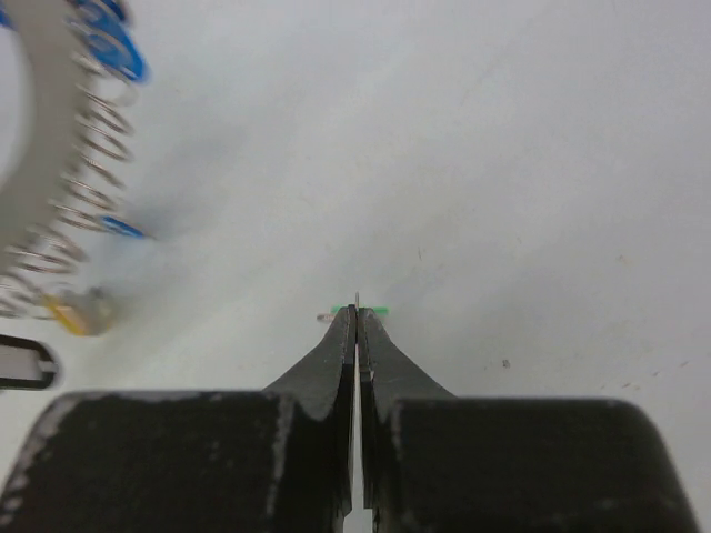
Measured in 3D, the distance from the surface at <419, 251> to the surface at <607, 122> is 153 mm.
When the surface at <637, 235> and the surface at <378, 370> are compared by camera distance, the farther is the surface at <637, 235>.
From the viewpoint of this photo, the surface at <419, 251> is 243 mm away.
The estimated depth of the surface at <19, 205> from the camera is 141 mm.
The distance between the lens and the surface at <17, 137> is 280 mm.
The range from the camera to the surface at <202, 381> is 220 mm.
The surface at <607, 122> is at a depth of 274 mm.
